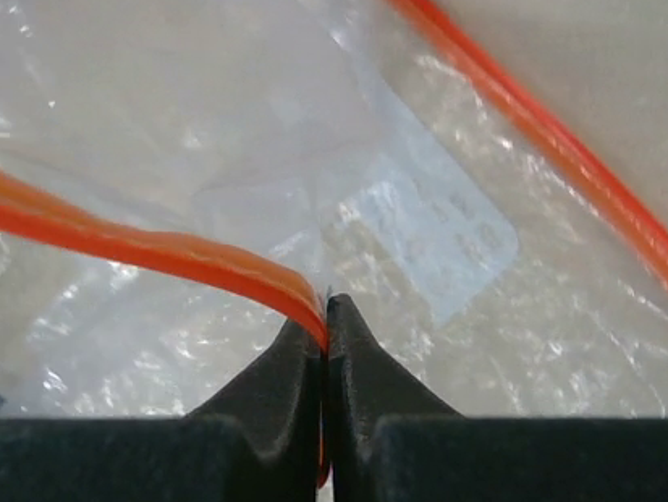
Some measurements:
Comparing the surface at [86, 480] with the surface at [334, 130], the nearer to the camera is the surface at [86, 480].
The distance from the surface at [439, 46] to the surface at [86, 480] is 25.6 cm.
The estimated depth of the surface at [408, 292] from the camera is 28.4 cm.
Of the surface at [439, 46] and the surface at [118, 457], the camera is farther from the surface at [439, 46].
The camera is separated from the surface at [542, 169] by 24.9 cm.
